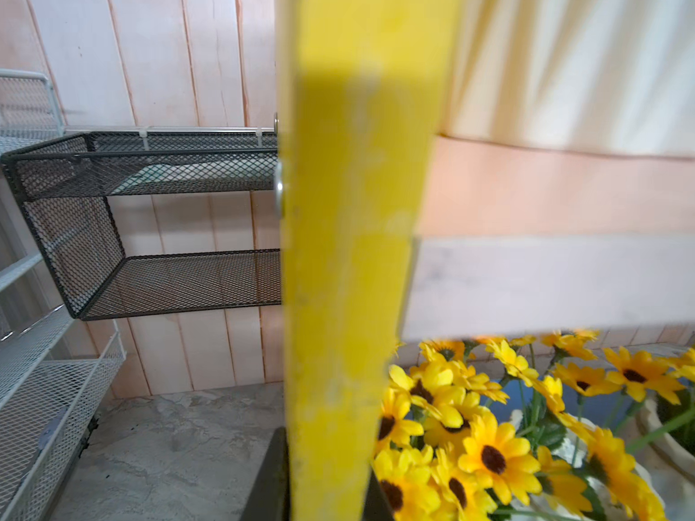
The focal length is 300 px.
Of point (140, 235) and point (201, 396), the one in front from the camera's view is point (140, 235).
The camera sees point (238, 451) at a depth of 15.8 inches.
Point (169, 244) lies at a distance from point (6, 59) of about 8.5 inches.
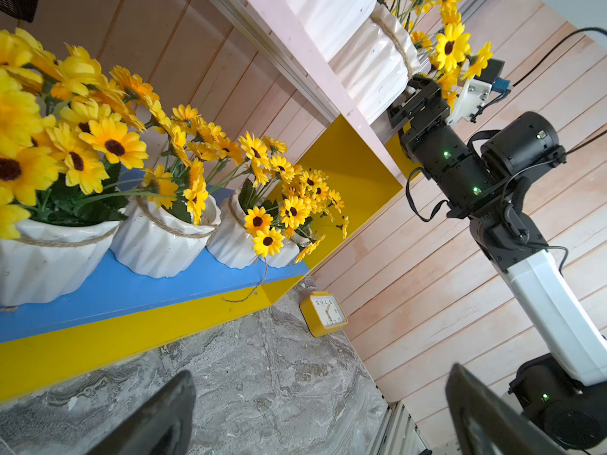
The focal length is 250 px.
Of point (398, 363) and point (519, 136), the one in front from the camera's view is point (519, 136).
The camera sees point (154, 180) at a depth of 8.8 inches.
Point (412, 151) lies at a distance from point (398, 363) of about 26.3 inches.
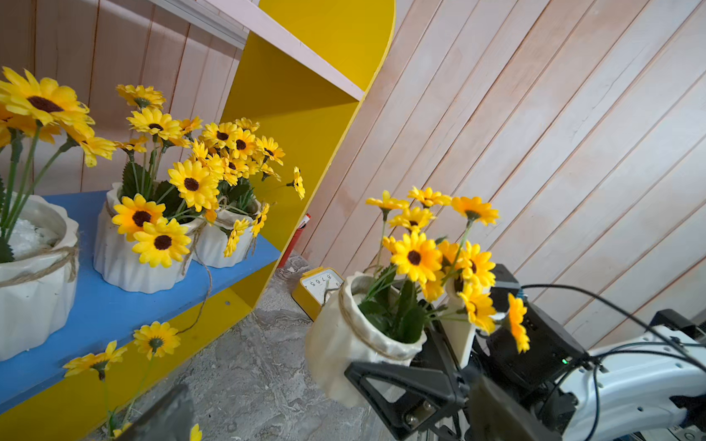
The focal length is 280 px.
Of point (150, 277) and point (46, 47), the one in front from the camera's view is point (150, 277).
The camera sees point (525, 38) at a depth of 23.7 inches.
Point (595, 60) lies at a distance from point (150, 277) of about 31.3 inches.
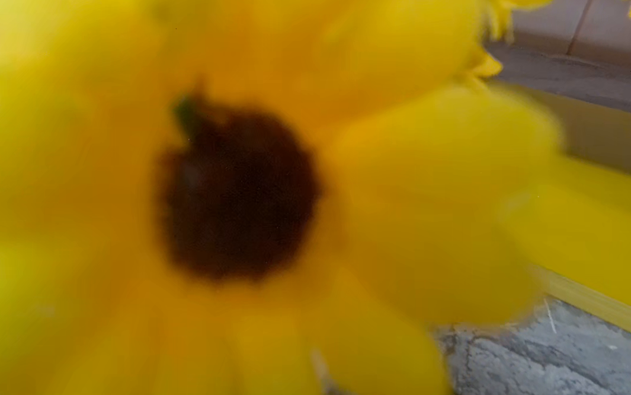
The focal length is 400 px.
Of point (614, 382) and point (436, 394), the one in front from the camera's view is point (436, 394).
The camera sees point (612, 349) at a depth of 7.7 inches.
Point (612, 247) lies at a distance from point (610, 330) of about 1.7 inches.
